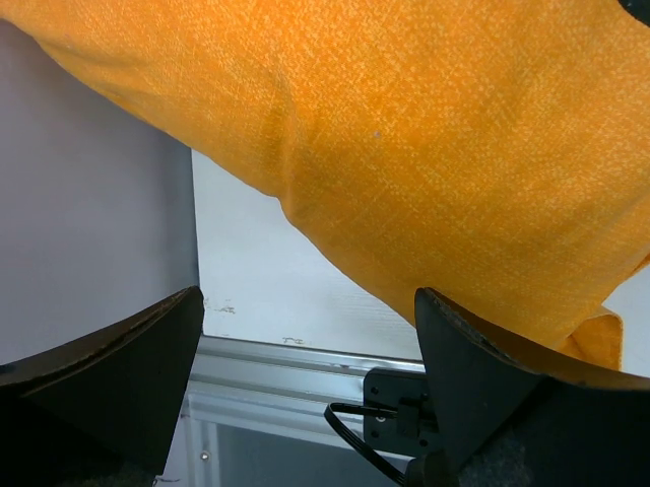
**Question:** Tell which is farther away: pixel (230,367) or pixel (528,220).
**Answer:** Pixel (230,367)

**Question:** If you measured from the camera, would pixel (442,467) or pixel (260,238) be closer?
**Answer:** Pixel (442,467)

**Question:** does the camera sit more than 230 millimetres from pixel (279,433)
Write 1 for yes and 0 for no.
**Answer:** 1

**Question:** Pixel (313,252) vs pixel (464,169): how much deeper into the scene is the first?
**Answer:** About 197 millimetres

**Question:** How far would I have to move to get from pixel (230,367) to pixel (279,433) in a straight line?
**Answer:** About 76 millimetres

